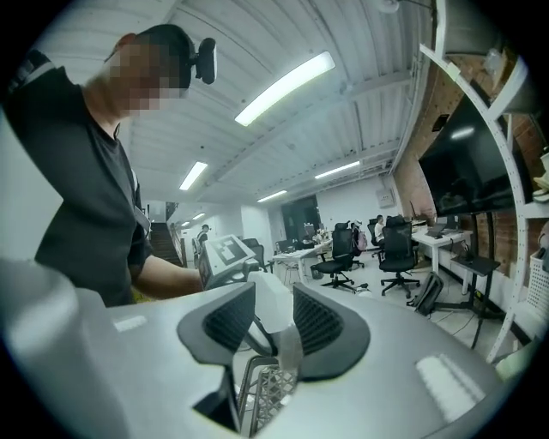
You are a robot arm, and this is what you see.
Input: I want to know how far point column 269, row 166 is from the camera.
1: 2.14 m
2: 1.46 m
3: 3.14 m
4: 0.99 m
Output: 3
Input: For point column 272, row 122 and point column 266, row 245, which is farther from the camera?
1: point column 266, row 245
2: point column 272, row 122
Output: 1
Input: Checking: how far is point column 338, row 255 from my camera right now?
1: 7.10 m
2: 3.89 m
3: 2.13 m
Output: 3
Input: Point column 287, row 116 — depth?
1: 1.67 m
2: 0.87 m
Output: 1
